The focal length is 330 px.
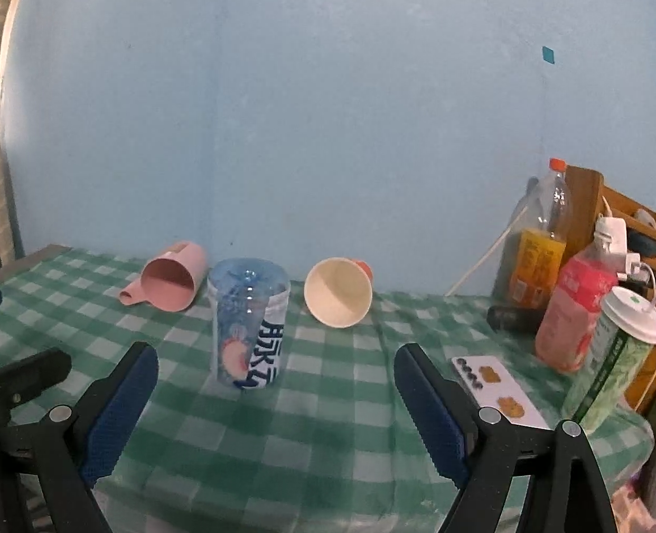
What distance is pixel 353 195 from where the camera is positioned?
0.490m

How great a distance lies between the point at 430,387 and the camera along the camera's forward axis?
8.9 centimetres

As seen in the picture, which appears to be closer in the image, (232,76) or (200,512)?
(200,512)

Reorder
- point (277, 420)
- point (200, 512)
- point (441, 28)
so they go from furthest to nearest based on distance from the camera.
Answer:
point (441, 28) → point (277, 420) → point (200, 512)

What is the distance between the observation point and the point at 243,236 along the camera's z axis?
0.510 m

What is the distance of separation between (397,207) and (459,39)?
0.306 metres

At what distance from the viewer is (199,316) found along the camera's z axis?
0.377 m

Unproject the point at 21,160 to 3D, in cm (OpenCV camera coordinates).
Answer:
(-64.8, -23.3, 43.8)

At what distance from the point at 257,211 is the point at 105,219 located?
296mm

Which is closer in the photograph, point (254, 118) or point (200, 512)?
point (200, 512)

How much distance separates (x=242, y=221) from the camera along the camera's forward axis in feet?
1.643

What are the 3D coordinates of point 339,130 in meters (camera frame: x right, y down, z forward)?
(0.021, -0.201, 0.457)

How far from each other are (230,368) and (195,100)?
407 mm

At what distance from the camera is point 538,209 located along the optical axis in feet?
1.605

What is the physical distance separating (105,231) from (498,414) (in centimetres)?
63.3

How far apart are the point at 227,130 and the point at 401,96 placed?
0.895ft

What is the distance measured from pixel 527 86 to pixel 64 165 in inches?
34.11

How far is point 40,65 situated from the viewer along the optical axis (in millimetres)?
372

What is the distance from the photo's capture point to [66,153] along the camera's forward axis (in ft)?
1.462

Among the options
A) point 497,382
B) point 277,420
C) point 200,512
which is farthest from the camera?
point 497,382

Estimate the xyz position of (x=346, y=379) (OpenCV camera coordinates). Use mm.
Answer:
(20, 112, 313)

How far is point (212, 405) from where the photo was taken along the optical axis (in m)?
0.247

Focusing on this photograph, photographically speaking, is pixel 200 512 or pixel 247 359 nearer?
pixel 200 512
